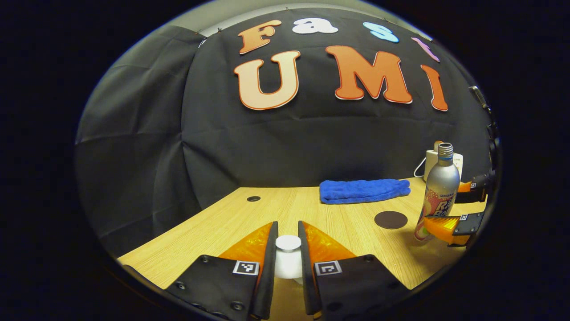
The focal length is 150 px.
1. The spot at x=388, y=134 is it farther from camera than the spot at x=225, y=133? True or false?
False
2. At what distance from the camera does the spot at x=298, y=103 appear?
Roughly 53.7 cm
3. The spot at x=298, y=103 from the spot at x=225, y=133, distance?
Roughly 36.5 cm
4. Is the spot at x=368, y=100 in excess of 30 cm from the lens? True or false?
True
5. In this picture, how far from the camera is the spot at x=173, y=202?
Roughly 52.2 cm
